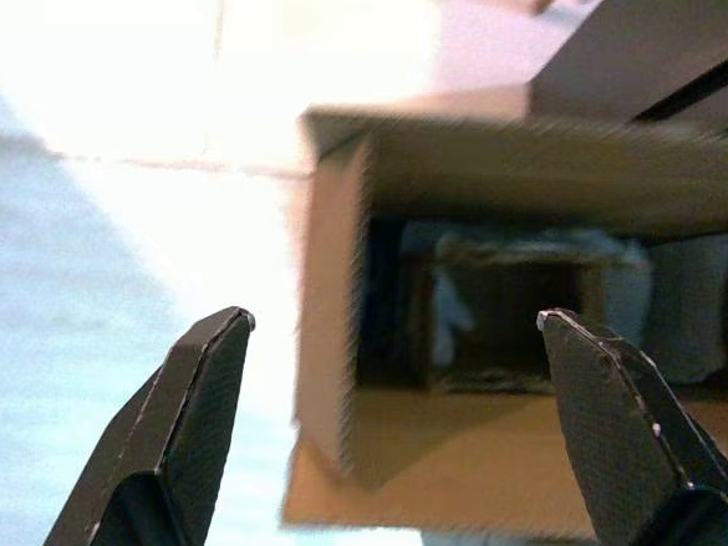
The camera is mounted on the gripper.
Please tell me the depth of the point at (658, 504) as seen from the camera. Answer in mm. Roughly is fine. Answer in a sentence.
The point at (658, 504) lies at roughly 69 millimeters from the camera.

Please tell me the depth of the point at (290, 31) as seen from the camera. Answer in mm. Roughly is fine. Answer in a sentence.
The point at (290, 31) lies at roughly 680 millimeters from the camera.

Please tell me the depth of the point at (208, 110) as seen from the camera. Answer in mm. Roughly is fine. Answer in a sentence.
The point at (208, 110) lies at roughly 664 millimeters from the camera.

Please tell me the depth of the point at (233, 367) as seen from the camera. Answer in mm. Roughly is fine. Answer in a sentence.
The point at (233, 367) lies at roughly 98 millimeters from the camera.

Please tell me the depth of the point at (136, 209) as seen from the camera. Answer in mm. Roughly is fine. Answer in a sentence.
The point at (136, 209) lies at roughly 646 millimeters from the camera.

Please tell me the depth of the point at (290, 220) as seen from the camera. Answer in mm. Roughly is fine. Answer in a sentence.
The point at (290, 220) lies at roughly 642 millimeters from the camera.

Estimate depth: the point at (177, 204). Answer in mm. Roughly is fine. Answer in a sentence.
The z-distance from the camera to the point at (177, 204) is 646 millimeters.

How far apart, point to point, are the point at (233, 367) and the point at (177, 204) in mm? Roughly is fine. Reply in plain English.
Straight-line distance, the point at (233, 367) to the point at (177, 204): 598 millimeters.

